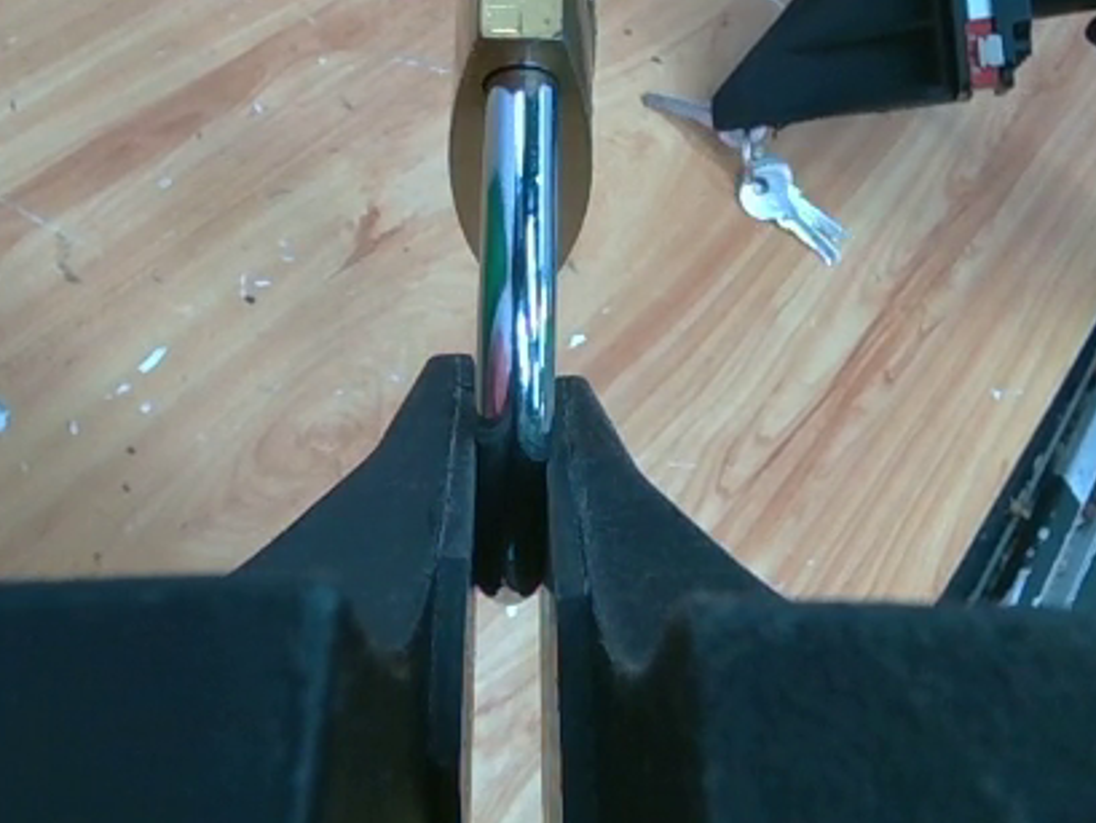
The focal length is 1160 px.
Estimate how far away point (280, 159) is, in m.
0.34
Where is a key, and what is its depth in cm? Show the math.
Pixel: (770, 197)
Endpoints: (742, 174), (842, 237)
Apparent span = sqrt((842 - 742)^2 + (237 - 174)^2) = 118 px
Actual span ≈ 4.3 cm
Depth = focal length * actual span / apparent span = 1160 * 4.3 / 118 = 42.3 cm
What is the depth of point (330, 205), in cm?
34.3
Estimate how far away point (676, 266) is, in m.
0.38
